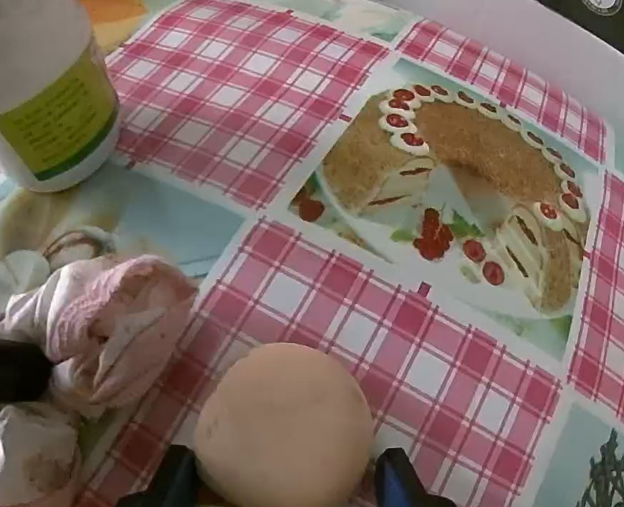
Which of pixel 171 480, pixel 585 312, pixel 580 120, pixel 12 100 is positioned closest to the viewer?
pixel 171 480

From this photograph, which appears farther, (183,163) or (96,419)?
(183,163)

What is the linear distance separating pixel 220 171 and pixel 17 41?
0.293 ft

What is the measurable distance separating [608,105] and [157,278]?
11.41 inches

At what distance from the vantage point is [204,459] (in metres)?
0.100

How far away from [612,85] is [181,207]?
27.2 cm

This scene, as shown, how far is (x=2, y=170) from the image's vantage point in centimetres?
14.2

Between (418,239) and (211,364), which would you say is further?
(418,239)

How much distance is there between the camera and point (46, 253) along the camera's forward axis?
0.143 m

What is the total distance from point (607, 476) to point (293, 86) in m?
0.203

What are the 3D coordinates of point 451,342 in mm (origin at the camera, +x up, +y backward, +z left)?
(-28, -137, -46)

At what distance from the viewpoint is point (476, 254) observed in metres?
0.154

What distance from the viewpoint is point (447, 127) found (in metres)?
0.186

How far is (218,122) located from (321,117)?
43 mm

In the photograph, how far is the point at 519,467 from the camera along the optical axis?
117mm

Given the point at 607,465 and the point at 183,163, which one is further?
the point at 183,163

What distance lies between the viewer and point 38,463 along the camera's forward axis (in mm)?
90

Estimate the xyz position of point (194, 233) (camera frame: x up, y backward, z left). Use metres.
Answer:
(0.008, -0.149, 0.040)

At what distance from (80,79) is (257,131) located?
0.073 metres

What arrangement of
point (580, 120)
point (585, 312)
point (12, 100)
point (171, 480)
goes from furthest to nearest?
point (580, 120) → point (585, 312) → point (12, 100) → point (171, 480)

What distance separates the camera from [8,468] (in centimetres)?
8.2

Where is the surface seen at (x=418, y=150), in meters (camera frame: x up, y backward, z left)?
(0.044, -0.178, -0.044)

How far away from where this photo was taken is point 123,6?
0.223 m
